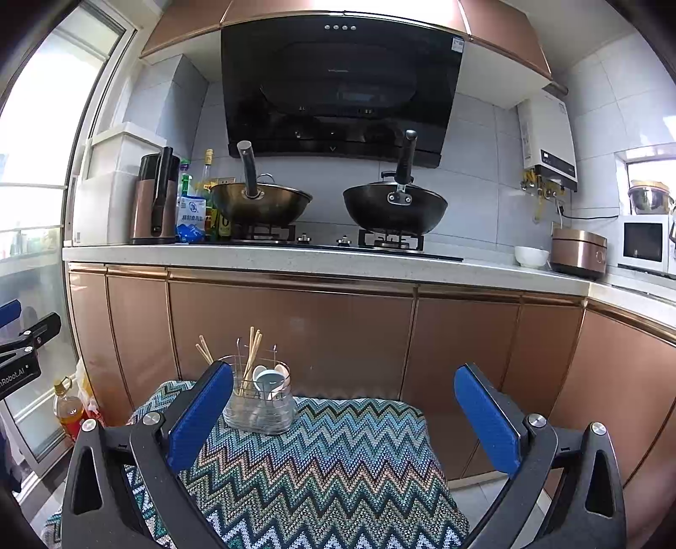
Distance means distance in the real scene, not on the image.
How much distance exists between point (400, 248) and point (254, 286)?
0.437 meters

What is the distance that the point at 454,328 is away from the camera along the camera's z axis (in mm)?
555

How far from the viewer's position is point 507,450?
0.063 metres

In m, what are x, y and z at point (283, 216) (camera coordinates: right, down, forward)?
(-0.182, -0.216, 0.750)

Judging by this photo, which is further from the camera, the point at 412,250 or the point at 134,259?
the point at 412,250

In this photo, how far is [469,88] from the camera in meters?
0.880

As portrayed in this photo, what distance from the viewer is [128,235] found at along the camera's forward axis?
558 mm

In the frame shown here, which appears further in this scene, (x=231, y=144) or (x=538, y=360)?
(x=231, y=144)

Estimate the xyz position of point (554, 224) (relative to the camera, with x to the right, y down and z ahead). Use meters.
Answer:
(1.164, -0.350, 1.059)

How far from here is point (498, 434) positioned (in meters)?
0.071

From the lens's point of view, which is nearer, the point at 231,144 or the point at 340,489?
the point at 340,489

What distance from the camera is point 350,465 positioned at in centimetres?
37.0

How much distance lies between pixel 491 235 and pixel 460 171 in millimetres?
333

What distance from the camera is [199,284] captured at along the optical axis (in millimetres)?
522

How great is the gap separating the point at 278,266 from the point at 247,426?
12.74 inches

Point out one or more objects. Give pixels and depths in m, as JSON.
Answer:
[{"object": "pale stone tabletop", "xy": [262, 260], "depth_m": 0.507}]

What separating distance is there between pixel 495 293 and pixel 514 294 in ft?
0.213

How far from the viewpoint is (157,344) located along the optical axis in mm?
551
